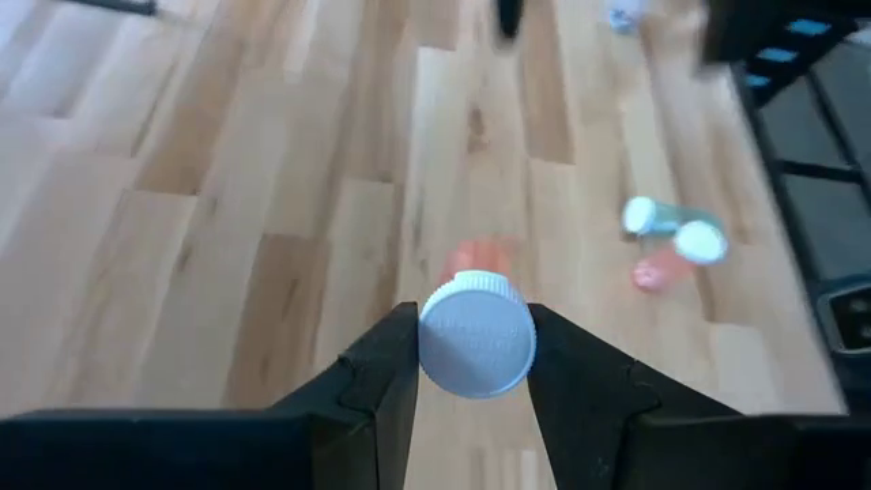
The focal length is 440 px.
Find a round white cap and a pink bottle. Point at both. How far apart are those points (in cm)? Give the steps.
Round white cap: at (640, 210), depth ≈ 32.0 cm
Pink bottle: at (697, 249), depth ≈ 26.3 cm
Gap in the image plane ≈ 3.0 cm
Depth gap = 32.0 − 26.3 = 5.7 cm
Distance = √(gap in the image plane² + depth gap²) = √(3.0² + 5.7²) = 6.4 cm
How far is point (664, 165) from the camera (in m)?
0.37
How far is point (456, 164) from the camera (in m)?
0.33
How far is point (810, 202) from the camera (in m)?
1.57
